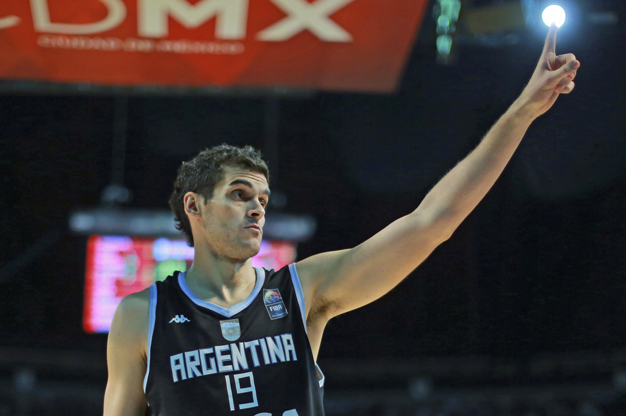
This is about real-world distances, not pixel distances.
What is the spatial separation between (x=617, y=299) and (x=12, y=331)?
8.65m

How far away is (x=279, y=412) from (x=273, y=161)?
14.0 m

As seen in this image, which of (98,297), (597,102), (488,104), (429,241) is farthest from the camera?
(488,104)

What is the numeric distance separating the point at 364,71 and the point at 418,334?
10937mm

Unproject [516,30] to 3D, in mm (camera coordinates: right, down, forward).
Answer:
(1456, -1267, 9000)

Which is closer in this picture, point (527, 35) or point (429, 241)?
point (429, 241)

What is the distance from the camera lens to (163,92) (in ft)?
34.7

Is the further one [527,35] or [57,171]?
[57,171]

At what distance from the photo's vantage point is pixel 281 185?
19.0 metres

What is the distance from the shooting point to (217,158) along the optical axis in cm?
491

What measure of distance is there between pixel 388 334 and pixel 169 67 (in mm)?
11254

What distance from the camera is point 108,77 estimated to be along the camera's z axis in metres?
8.65

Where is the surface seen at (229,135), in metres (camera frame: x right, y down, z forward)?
(-1.23, -1.07, 18.56)

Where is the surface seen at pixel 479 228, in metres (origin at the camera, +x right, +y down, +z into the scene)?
(2.46, 0.30, 18.59)

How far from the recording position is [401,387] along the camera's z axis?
20219 mm

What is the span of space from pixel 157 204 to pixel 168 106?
1508mm

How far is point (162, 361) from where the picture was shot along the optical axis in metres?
4.23

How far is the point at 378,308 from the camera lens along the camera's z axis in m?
19.3

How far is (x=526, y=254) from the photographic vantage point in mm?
17750

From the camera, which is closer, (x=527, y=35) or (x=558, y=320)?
(x=527, y=35)

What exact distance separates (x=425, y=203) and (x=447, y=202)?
156 millimetres

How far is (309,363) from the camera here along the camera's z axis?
4.38m

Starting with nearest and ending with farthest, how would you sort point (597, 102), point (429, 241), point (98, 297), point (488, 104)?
point (429, 241) → point (597, 102) → point (98, 297) → point (488, 104)
